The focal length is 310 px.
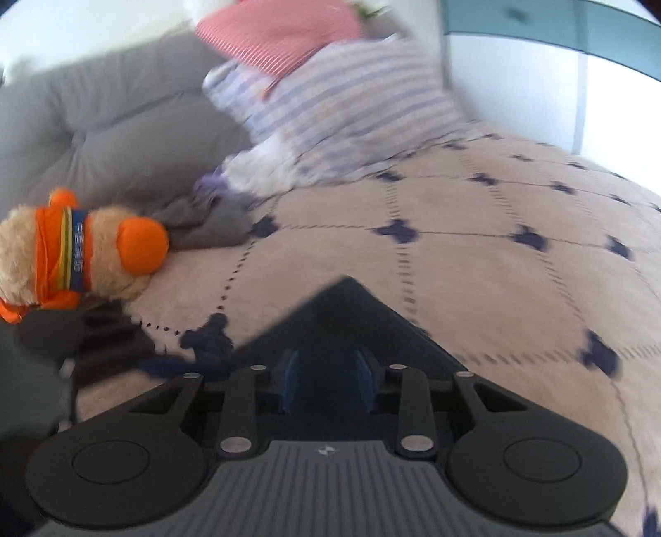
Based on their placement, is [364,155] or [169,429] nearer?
[169,429]

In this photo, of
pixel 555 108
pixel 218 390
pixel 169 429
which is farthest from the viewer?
pixel 555 108

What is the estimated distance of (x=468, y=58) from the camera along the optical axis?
119.3 cm

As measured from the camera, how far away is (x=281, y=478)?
0.05 m

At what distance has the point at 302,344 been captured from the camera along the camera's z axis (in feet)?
0.56

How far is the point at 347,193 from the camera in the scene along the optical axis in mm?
529

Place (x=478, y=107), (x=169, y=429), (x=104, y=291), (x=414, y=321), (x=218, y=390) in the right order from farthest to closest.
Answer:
(x=478, y=107), (x=104, y=291), (x=414, y=321), (x=218, y=390), (x=169, y=429)

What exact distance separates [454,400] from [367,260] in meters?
0.30

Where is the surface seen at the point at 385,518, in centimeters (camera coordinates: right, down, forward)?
(1.0, 3.8, 3.8)

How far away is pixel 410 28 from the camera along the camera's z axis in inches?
43.23

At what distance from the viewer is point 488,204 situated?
0.47 metres

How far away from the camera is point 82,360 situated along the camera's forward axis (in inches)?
4.71

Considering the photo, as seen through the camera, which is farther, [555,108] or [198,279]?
[555,108]

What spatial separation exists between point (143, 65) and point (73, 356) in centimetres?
64.6

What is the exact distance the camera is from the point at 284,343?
0.17m

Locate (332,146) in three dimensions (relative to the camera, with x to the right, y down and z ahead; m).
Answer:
(0.014, -0.284, 0.607)

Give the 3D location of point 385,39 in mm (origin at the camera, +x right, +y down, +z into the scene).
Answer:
(192, -780, 753)

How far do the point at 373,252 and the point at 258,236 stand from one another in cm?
17.0

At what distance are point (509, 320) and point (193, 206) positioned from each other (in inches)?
18.16

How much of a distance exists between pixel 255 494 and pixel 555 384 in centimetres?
27.6

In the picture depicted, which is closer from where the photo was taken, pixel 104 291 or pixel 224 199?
pixel 104 291

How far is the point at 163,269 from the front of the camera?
40.1 cm

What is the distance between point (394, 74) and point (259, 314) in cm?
67.8
